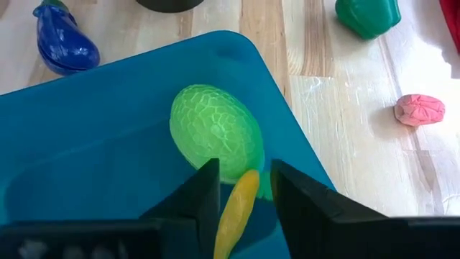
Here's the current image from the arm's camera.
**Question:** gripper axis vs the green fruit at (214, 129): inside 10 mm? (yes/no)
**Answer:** no

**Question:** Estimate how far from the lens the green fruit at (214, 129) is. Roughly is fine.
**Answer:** 130 mm

